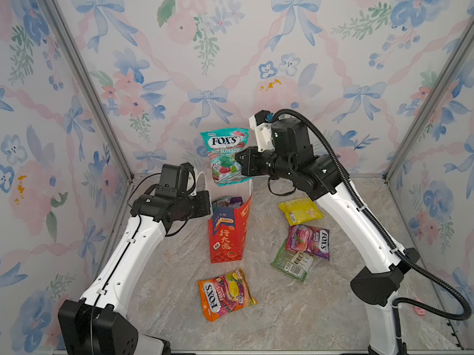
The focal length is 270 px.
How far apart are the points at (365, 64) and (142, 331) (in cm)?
110.9
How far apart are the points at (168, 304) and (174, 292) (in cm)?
4.2
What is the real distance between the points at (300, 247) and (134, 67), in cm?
83.5
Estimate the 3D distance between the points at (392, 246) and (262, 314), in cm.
49.4
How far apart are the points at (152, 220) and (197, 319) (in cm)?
46.1
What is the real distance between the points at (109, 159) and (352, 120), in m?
0.983
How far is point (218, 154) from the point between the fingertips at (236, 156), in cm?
6.0
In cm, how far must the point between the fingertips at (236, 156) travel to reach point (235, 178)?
7.0
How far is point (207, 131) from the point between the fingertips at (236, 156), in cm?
11.1
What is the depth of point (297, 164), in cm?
52.8
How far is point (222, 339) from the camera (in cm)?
80.6
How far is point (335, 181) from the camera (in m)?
0.505
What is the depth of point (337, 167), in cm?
49.4
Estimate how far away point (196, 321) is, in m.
0.837
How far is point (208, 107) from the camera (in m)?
1.018
